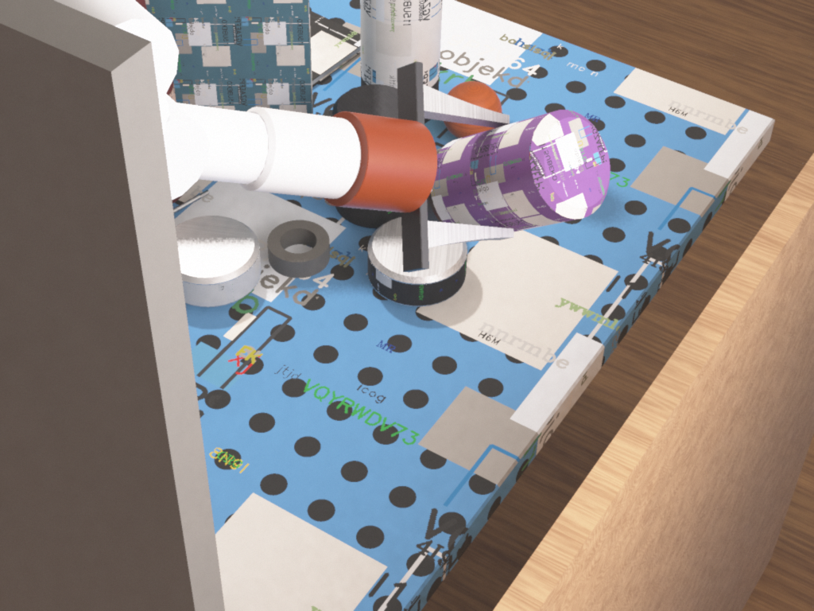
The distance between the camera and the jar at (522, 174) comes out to 90 cm.
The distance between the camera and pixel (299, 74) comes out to 129 cm.
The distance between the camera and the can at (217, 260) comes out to 121 cm.
